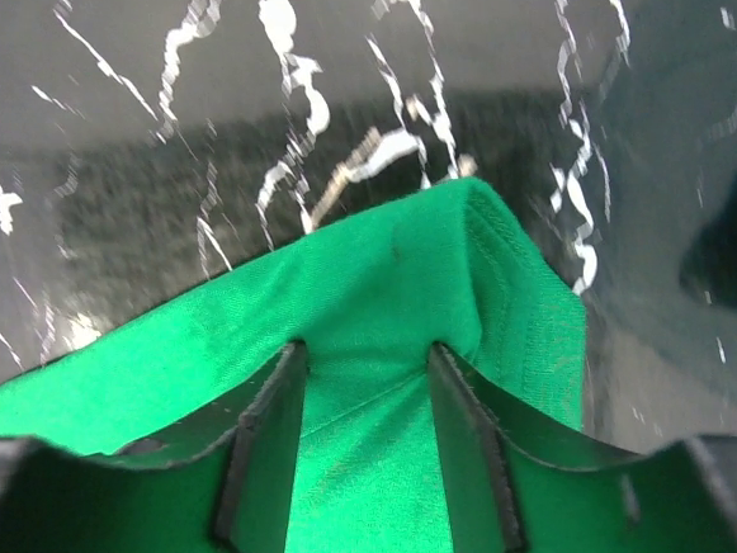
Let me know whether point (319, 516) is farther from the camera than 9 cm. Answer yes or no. Yes
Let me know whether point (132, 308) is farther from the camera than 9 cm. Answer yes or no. Yes
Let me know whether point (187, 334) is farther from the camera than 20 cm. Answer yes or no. No
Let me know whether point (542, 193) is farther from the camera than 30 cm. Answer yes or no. No
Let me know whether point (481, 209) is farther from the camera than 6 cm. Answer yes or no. Yes
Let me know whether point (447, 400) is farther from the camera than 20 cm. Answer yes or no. No
